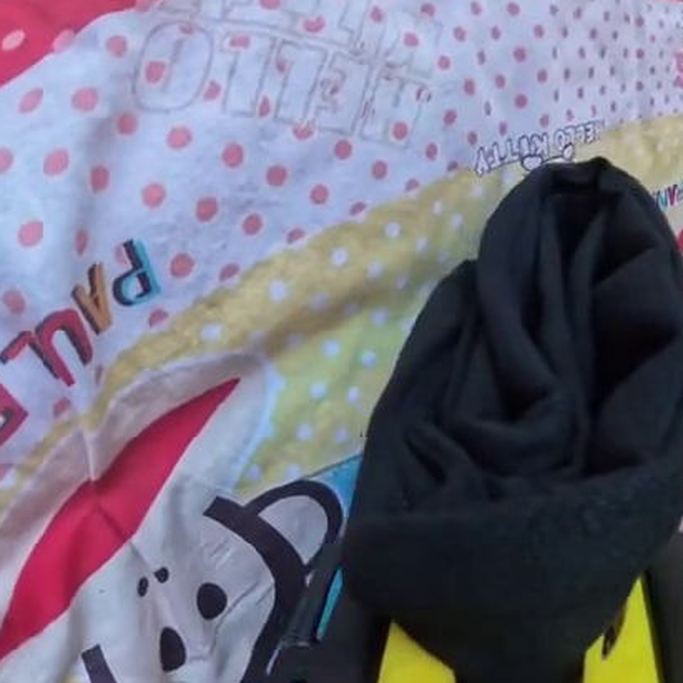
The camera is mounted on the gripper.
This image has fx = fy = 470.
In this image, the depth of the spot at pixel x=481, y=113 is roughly 8.6 inches.
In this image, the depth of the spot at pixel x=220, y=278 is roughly 6.9 inches.
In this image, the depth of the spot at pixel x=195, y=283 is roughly 6.7 inches.
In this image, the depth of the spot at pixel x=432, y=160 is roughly 8.4 inches.
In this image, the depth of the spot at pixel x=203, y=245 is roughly 6.7 inches.
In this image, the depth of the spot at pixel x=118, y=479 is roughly 6.5 inches.
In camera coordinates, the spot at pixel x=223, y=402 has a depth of 7.4 inches.
